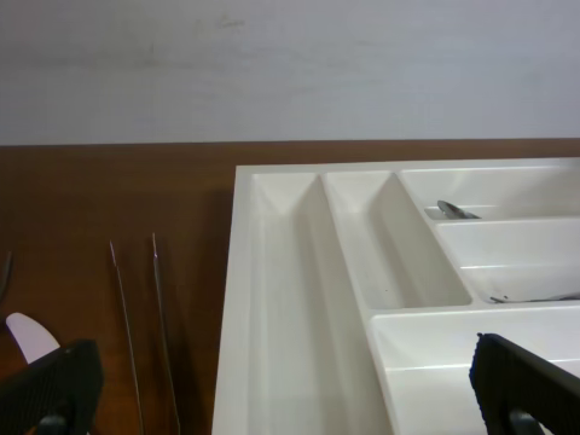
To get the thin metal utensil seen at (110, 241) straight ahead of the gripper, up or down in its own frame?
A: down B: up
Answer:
A
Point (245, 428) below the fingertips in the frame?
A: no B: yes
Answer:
B
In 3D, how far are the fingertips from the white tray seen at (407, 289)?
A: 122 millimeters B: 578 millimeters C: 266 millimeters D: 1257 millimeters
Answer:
C
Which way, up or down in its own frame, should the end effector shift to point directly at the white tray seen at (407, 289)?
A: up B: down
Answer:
B
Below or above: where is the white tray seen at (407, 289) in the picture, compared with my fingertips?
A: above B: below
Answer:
A
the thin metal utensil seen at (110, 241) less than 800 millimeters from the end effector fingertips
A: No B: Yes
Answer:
B
